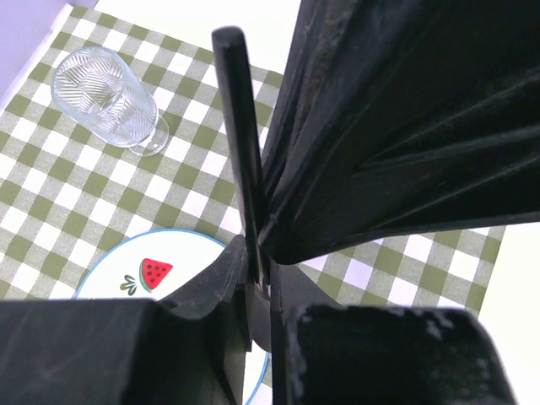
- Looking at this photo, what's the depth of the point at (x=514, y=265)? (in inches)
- 13.1 inches
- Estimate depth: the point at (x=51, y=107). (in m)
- 0.403 meters
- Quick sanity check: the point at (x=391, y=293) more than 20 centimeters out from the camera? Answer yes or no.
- yes
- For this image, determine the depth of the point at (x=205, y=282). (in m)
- 0.090 meters
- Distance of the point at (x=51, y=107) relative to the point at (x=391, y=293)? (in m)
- 0.452 meters
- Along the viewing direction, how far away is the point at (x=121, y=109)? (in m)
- 0.284 meters
